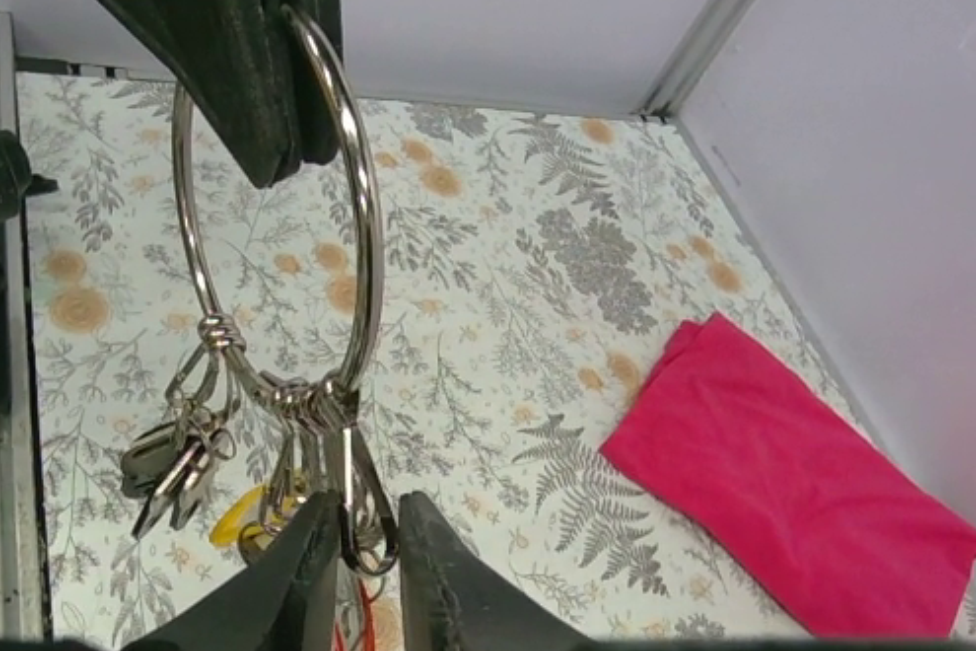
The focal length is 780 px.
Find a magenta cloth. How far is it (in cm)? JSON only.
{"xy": [724, 434], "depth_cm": 61.6}
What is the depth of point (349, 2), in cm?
74.5
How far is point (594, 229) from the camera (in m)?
0.75
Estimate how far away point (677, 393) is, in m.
0.63
